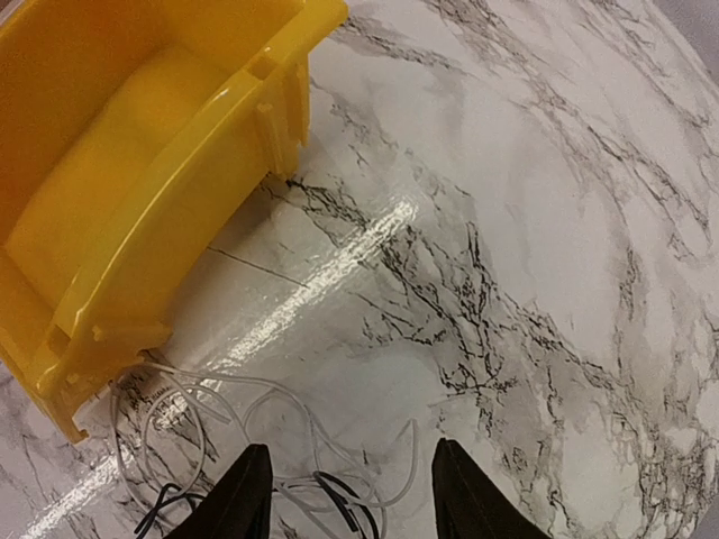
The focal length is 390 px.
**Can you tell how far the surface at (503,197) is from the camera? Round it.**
18 cm

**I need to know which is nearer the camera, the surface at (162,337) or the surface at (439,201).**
the surface at (162,337)

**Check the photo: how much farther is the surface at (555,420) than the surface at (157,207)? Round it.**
8 cm

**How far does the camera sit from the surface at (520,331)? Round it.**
17 cm

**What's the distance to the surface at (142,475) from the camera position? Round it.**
14 cm

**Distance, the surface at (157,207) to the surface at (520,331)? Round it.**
16 cm

